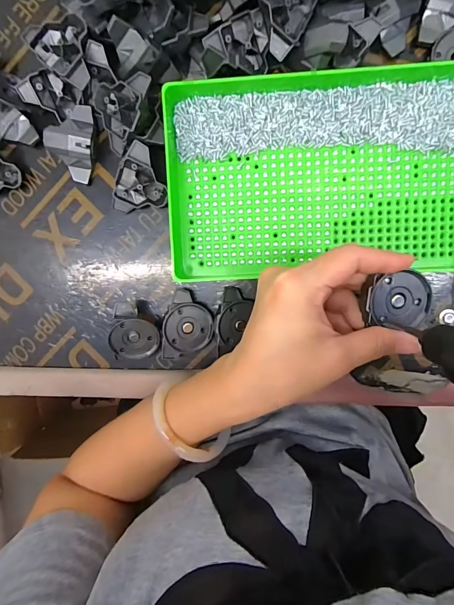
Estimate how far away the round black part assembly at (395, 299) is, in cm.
23.5
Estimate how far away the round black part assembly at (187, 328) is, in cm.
30.5
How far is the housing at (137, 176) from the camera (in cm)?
29.4
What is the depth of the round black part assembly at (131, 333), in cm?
30.5
